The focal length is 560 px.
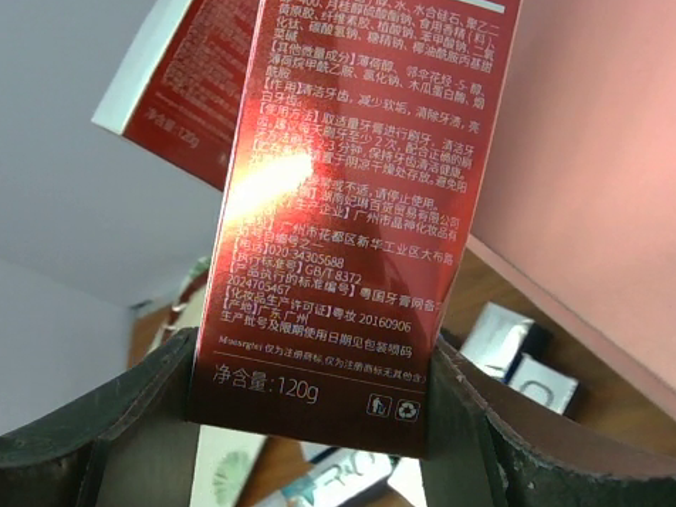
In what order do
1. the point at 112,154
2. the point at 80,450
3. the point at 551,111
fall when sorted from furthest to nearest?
1. the point at 112,154
2. the point at 551,111
3. the point at 80,450

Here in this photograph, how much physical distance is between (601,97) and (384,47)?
0.195 feet

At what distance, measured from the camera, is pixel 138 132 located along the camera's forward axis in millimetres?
201

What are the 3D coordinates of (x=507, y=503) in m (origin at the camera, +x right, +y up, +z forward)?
(0.023, -0.034, 0.074)

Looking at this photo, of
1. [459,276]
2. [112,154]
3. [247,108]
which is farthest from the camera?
[112,154]

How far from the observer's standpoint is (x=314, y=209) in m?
0.122

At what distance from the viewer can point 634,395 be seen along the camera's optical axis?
1.429ft

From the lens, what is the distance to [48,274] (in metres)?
0.902

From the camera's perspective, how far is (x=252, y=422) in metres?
0.121

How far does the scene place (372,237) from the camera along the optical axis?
12.2cm

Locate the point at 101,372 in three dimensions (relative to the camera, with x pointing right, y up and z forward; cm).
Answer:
(-40.2, -20.3, 92.3)

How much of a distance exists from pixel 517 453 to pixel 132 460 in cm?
5.6

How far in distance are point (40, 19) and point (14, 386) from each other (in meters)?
0.543

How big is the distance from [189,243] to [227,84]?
2.131 feet

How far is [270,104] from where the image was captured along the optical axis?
0.121m

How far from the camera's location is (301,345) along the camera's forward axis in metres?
0.121

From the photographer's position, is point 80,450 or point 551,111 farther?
point 551,111

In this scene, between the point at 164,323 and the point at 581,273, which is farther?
the point at 164,323

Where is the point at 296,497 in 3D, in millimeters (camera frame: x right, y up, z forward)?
(-42, -243, 544)

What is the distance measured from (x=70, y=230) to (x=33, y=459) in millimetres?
828

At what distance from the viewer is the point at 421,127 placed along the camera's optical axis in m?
0.123

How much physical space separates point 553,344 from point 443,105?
418 mm

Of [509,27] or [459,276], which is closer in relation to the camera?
[509,27]
